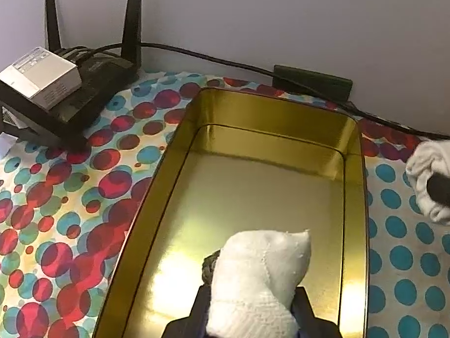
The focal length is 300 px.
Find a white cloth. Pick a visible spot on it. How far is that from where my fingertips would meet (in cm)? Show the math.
Where the fingertips would meet: at (249, 292), depth ≈ 13.1 cm
White cloth: at (259, 270), depth ≈ 10.7 cm
Forward = object depth − fingertip depth = 10.7 − 13.1 = -2.4 cm
Right of the fingertips ≈ 0.3 cm
Down from the fingertips ≈ -1.5 cm
Straight-line distance = √(forward² + right² + down²) = √((-2.4)² + 0.3² + (-1.5)²) = 2.8 cm
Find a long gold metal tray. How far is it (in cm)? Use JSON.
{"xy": [245, 161], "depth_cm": 28.3}
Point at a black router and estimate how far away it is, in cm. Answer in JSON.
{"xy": [106, 72], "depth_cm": 30.6}
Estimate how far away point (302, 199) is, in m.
0.266
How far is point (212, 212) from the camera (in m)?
0.252
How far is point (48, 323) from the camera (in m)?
0.190
